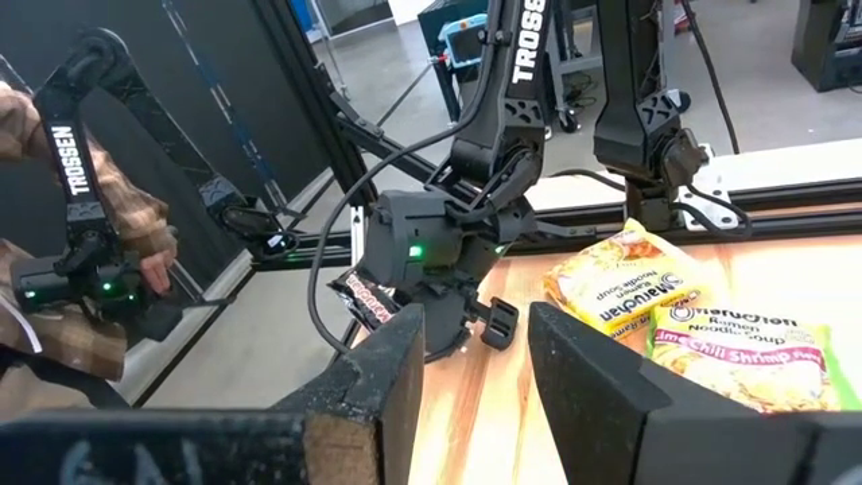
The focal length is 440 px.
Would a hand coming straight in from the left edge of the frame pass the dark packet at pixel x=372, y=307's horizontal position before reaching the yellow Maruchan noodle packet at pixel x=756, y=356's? Yes
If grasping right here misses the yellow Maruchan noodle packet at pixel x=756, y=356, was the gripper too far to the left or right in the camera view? Left
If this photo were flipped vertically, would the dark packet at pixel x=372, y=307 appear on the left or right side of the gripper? Left
